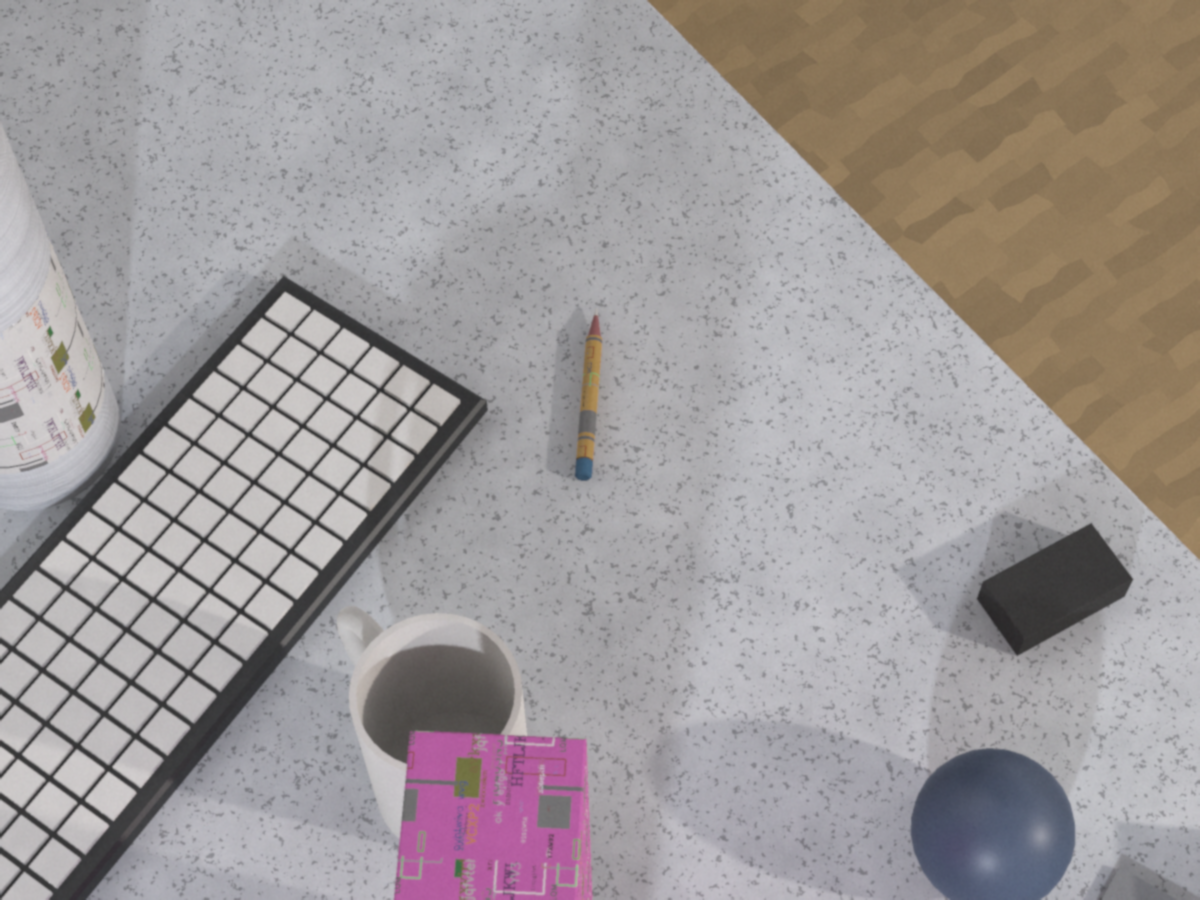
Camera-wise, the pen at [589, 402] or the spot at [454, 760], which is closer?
the spot at [454, 760]
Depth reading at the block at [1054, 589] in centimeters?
approx. 103.2 centimetres
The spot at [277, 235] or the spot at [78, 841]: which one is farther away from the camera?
the spot at [277, 235]
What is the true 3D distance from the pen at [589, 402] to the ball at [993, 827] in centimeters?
approx. 30.3 centimetres
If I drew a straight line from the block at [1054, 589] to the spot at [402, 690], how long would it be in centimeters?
approx. 31.0 centimetres
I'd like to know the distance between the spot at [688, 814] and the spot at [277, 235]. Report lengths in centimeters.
approx. 38.1 centimetres
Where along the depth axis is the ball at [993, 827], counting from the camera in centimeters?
approx. 92.7 centimetres
